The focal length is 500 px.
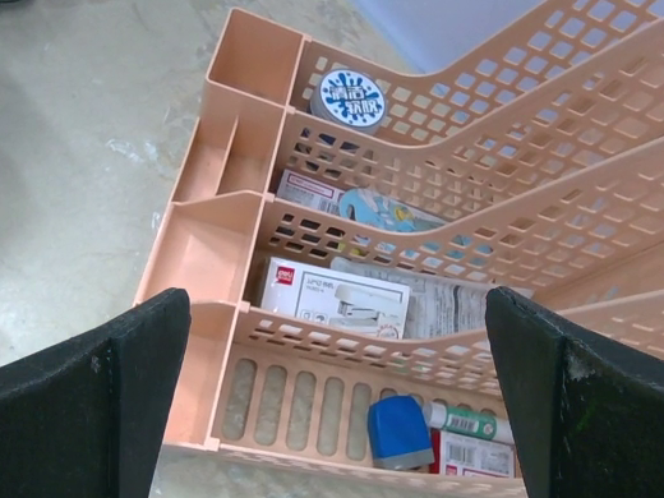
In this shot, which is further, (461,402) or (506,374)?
(461,402)

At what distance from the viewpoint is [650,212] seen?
0.30 meters

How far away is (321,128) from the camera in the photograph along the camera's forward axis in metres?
0.39

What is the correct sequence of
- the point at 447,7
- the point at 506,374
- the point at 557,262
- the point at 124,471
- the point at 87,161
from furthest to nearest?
the point at 447,7 → the point at 87,161 → the point at 557,262 → the point at 506,374 → the point at 124,471

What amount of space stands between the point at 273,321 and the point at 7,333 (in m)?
0.18

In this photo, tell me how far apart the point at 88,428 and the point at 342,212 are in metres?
0.34

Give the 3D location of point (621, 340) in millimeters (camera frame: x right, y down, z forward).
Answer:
(159, 50, 271)

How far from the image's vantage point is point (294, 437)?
1.221ft

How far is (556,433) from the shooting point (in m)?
0.10

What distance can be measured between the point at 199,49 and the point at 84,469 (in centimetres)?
46.6

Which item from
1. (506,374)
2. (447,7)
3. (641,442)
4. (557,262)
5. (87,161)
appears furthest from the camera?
(447,7)

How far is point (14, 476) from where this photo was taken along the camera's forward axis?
72 mm

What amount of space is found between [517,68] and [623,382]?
39.0 cm

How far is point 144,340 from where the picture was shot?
4.61 inches

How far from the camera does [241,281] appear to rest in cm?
31.9

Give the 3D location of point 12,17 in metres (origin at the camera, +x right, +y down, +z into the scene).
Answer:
(-0.276, -0.200, 0.429)

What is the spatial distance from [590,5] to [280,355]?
345 millimetres

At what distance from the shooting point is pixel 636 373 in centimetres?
8.2

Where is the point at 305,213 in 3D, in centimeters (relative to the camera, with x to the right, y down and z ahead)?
(-1.8, -2.5, 35.5)

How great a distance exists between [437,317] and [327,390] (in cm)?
11.0

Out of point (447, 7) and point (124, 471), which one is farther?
point (447, 7)

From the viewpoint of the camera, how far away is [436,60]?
58.5 cm

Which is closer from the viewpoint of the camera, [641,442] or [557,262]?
[641,442]
